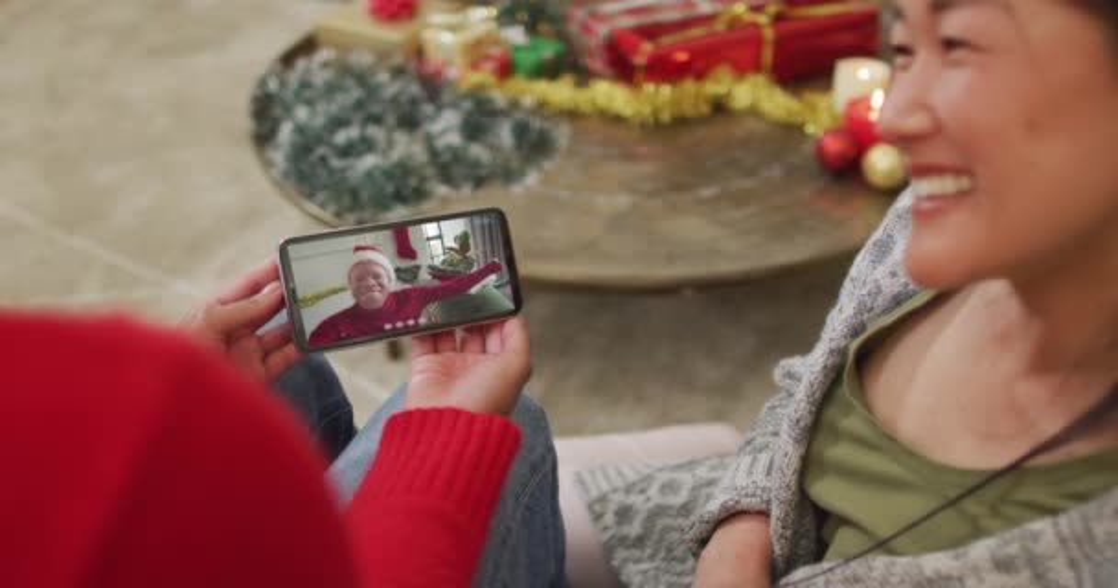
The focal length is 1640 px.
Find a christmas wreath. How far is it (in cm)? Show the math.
Position in the image: (388, 135)
Opposite edges: (252, 120), (558, 149)
Size in pixels = sqrt((558 - 252)^2 + (149 - 120)^2) = 307 px
Real size ≈ 34.5 cm
Distance from the camera = focal length * real size / size in pixels = 1640 * 34.5 / 307 = 184.3 cm
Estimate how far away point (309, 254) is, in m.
1.280
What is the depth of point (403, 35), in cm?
203.4
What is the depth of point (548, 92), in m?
1.901
